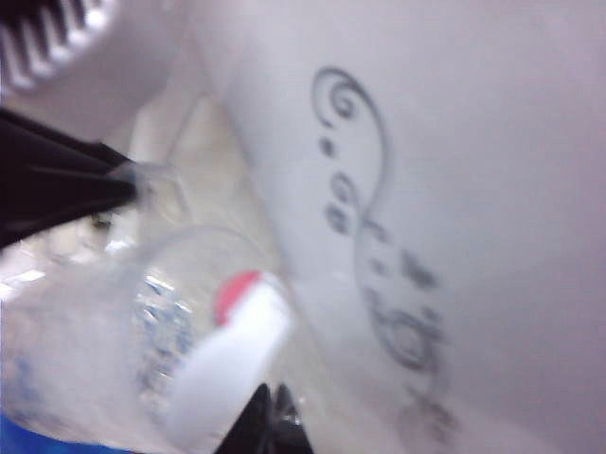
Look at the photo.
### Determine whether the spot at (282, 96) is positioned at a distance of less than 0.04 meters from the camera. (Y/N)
N

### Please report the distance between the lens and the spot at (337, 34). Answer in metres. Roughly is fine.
0.07

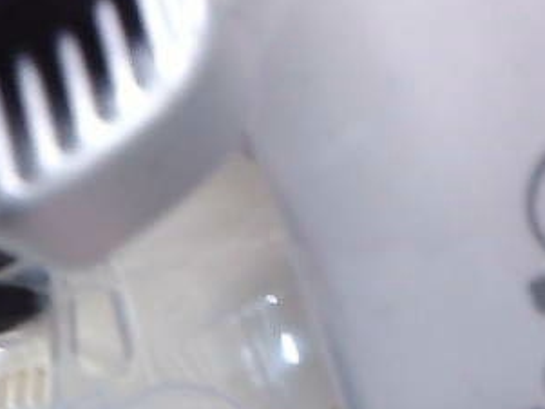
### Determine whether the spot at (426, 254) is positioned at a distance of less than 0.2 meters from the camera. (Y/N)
Y

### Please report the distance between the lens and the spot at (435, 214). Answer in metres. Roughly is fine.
0.08

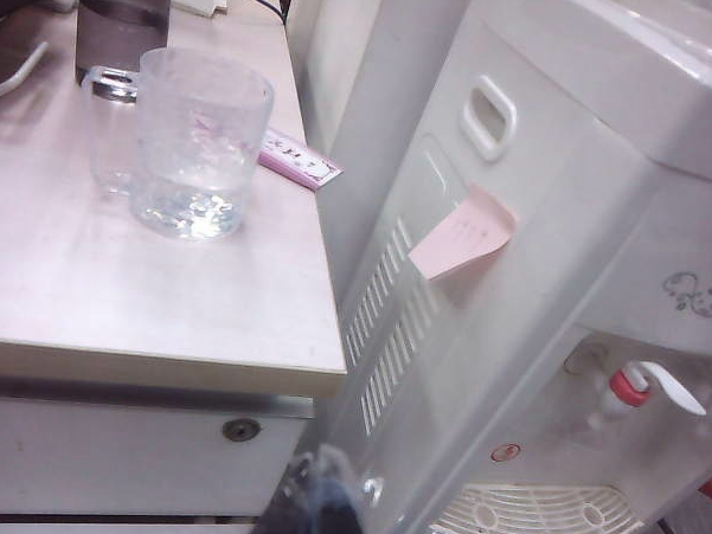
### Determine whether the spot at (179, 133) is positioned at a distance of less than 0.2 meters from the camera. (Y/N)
N

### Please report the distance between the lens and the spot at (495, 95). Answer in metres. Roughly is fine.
0.39

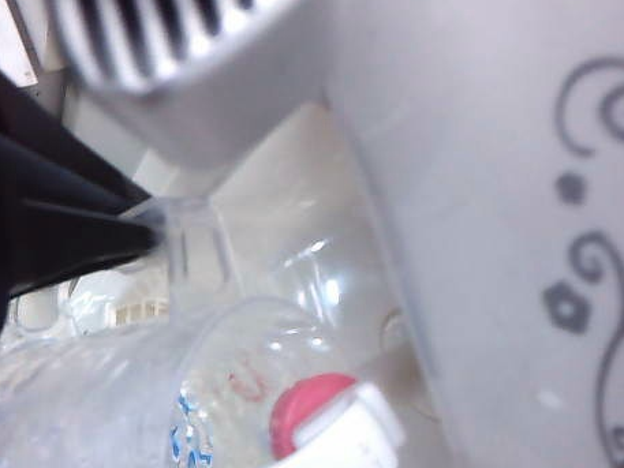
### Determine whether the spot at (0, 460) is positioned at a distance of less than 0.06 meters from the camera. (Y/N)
N

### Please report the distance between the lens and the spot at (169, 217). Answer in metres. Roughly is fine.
0.15

